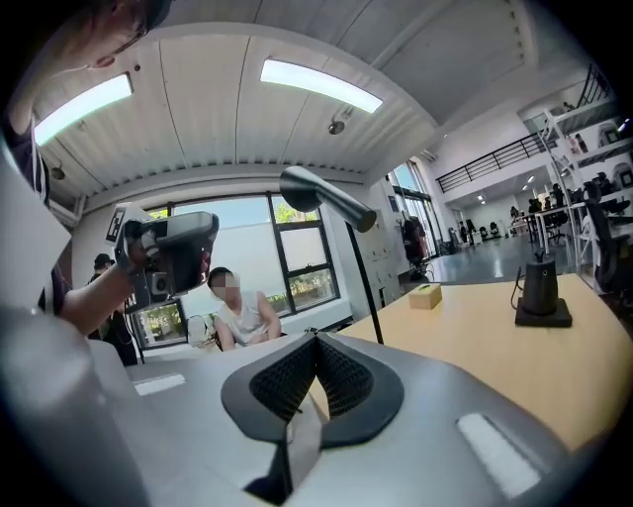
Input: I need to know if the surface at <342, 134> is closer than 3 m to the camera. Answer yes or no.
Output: yes
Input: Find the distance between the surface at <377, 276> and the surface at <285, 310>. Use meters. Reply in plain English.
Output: As the crow flies, the surface at <377, 276> to the surface at <285, 310> is 1.61 m.
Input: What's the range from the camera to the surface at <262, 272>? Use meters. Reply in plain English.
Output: Measured from the camera, the surface at <262, 272> is 2.32 m away.
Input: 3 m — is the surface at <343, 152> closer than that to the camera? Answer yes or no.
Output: yes
